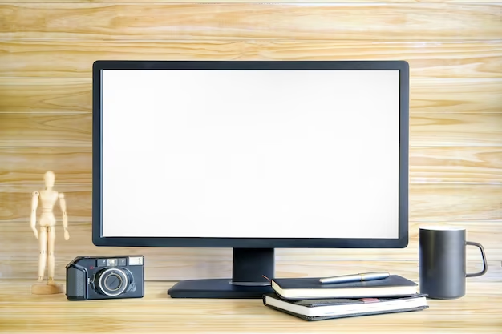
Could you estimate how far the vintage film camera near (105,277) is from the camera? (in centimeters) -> 131.6cm
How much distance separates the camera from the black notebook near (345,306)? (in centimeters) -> 120.4cm
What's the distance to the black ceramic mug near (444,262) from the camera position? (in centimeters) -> 130.7cm
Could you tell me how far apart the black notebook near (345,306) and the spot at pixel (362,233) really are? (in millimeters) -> 191mm
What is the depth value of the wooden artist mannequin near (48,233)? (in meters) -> 1.378m
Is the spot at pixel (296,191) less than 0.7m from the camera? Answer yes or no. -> no
